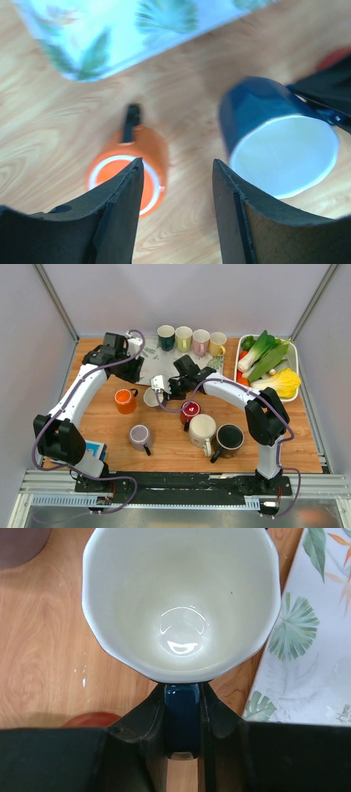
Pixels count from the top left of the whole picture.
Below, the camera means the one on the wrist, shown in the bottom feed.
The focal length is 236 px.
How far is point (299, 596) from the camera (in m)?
0.254
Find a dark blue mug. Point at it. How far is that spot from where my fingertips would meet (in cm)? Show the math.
Where the fingertips would meet: at (173, 687), depth ≈ 14.9 cm
Dark blue mug: at (181, 599), depth ≈ 13.6 cm
Forward = object depth − fingertip depth = 13.6 − 14.9 = -1.3 cm
Right of the fingertips ≈ 0.5 cm
Down from the fingertips ≈ -5.2 cm
Total distance = √(forward² + right² + down²) = √((-1.3)² + 0.5² + (-5.2)²) = 5.4 cm
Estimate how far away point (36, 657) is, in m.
0.206
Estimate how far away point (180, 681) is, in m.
0.094
